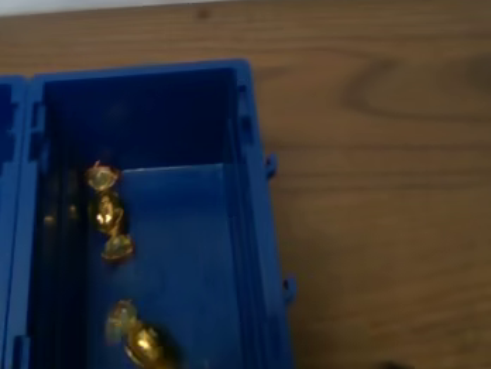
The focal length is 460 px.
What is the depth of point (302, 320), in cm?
24.4
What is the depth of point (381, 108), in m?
0.297
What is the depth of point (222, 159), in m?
0.273
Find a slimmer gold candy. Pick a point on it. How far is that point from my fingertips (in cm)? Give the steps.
Where the fingertips would meet: pixel (187, 363), depth ≈ 9.9 cm
Slimmer gold candy: pixel (106, 207), depth ≈ 25.6 cm
Ahead = object depth - fingertip depth = 25.6 - 9.9 = 15.7 cm
Right of the fingertips ≈ -4.4 cm
Down from the fingertips ≈ -3.8 cm
Straight-line distance = √(ahead² + right² + down²) = √(15.7² + (-4.4)² + (-3.8)²) = 16.7 cm
